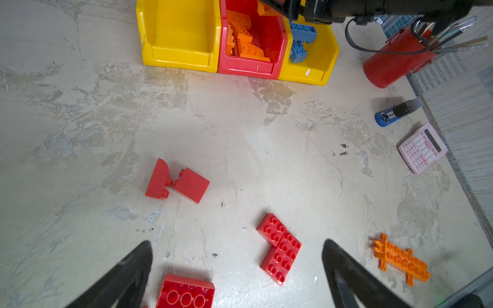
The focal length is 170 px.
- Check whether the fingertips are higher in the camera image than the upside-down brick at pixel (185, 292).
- yes
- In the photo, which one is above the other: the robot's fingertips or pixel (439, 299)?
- the robot's fingertips
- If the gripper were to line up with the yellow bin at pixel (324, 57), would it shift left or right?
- right
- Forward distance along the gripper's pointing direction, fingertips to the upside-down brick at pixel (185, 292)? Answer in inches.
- approx. 2.0 inches
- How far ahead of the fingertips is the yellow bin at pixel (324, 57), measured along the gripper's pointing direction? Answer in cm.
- approx. 35.2 centimetres
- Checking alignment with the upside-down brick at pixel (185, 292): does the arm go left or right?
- left
